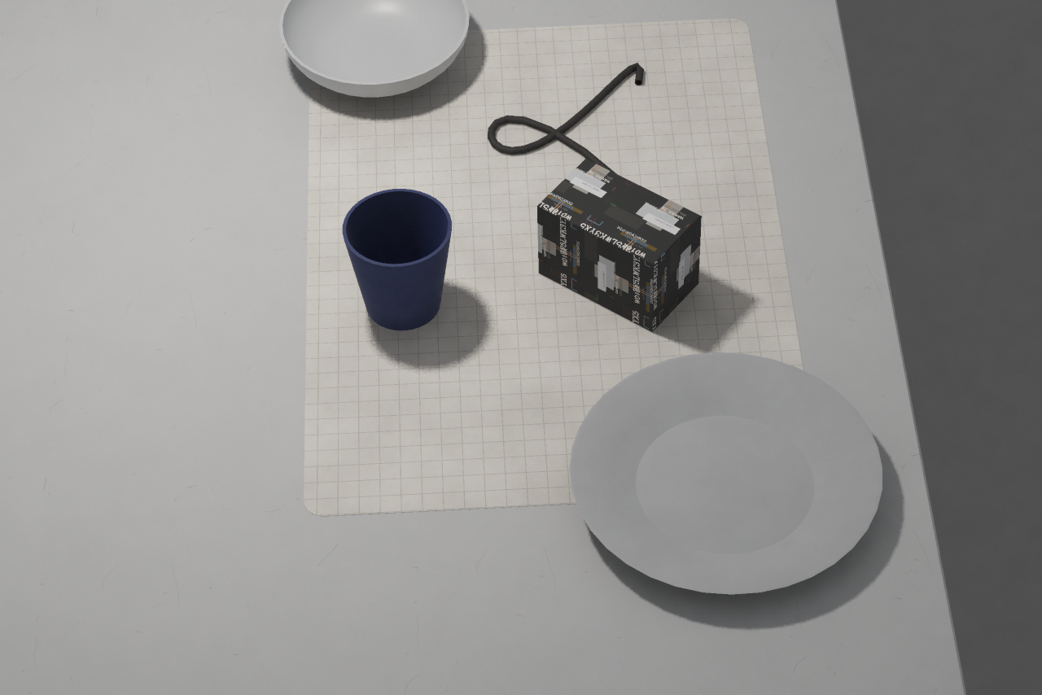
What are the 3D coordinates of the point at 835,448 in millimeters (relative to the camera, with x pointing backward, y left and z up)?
(-1979, -242, -78)

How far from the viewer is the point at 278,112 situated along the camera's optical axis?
226.6 centimetres

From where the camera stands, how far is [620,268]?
2.051 meters

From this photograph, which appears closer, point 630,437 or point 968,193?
point 630,437

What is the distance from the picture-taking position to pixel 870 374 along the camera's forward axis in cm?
204.5

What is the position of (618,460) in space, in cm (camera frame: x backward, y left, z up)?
(-197.9, -7.5, -8.7)

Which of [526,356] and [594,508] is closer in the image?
[594,508]

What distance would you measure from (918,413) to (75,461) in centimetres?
114.1

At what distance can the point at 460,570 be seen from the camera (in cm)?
192.3

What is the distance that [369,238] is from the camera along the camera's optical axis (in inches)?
82.12

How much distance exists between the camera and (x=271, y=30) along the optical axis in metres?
2.340

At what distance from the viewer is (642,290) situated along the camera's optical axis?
205.2cm

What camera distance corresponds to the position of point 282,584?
191.8 centimetres

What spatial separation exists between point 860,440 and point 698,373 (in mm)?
141

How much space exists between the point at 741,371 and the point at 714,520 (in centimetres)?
14.2

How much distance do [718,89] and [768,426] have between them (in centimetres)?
39.6

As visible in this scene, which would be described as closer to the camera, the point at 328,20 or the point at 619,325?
the point at 619,325
